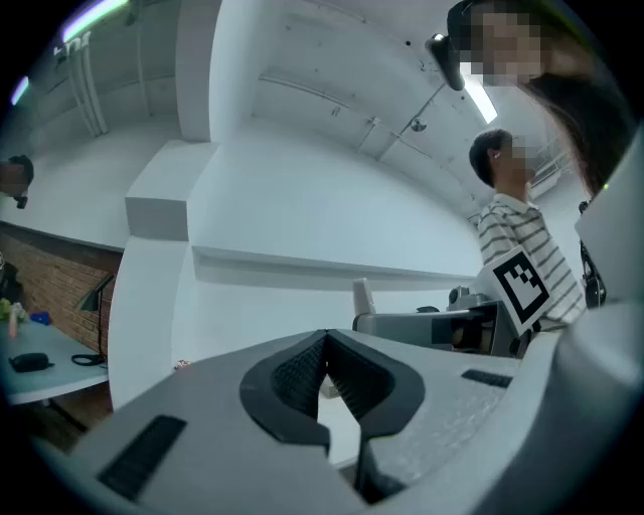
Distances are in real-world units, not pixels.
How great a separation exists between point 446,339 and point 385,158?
8.463ft

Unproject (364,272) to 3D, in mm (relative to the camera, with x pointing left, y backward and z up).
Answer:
(-340, -1224, -129)

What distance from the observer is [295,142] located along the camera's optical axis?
1.36 metres

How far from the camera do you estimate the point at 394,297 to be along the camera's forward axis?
1259mm

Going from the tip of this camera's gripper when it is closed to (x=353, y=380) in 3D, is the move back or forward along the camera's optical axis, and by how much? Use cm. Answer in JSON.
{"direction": "back", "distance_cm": 3.5}

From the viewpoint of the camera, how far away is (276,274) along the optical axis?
942mm

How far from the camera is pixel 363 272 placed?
122.1cm

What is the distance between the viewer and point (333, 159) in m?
1.48

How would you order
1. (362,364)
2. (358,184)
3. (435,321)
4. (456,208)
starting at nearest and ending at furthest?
1. (362,364)
2. (435,321)
3. (358,184)
4. (456,208)

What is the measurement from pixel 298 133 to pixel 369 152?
105.2 cm

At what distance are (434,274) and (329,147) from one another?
188.9 centimetres

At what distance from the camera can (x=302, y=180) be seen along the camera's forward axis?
1.15 meters

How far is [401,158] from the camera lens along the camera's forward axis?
6.387 ft

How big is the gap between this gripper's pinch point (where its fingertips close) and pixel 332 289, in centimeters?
96.5

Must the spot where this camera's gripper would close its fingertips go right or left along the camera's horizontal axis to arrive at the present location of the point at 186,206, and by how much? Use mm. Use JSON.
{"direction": "left", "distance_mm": 647}

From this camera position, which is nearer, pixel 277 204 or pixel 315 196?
pixel 277 204

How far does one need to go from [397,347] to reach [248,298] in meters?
0.91

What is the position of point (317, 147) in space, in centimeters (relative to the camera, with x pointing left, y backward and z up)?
(6.6, -146.8, 120.9)

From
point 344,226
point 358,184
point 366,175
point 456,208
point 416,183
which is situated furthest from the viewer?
point 456,208

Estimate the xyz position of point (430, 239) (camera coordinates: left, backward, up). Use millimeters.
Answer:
(-1307, -1637, 205)

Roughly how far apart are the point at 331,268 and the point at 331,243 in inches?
7.10

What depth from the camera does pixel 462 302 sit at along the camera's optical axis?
12.7 cm

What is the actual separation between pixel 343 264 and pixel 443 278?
5.181 ft

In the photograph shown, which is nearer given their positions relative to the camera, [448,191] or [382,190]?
[382,190]

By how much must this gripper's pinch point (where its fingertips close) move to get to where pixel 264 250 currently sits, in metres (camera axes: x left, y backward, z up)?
(0.333, -0.690, 0.084)

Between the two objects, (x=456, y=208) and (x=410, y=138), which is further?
(x=456, y=208)

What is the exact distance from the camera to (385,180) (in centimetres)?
177.1
